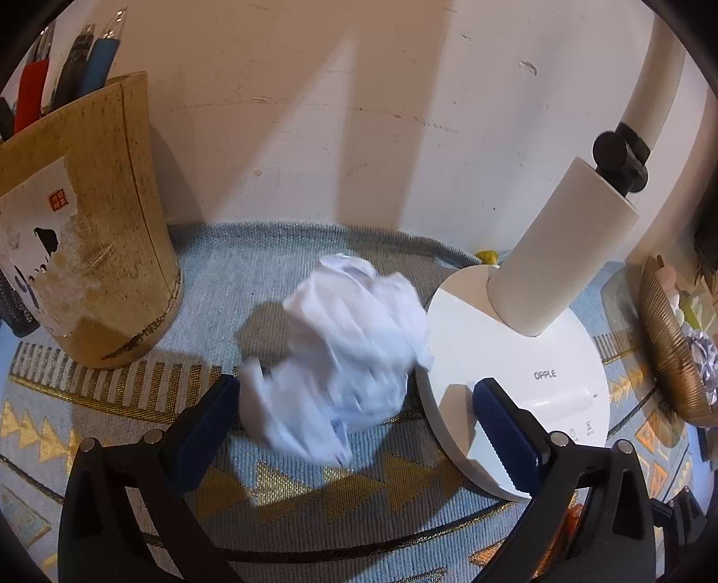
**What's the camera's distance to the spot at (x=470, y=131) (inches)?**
The depth is 5.1 inches.

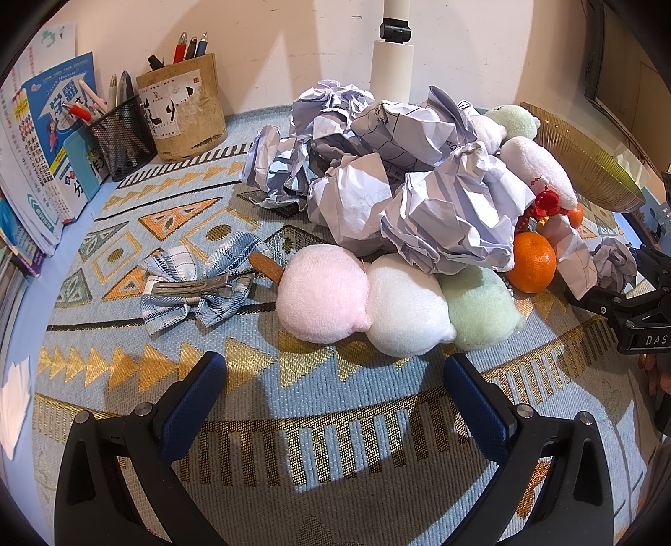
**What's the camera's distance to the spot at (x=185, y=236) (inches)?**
The depth is 6.8 inches.

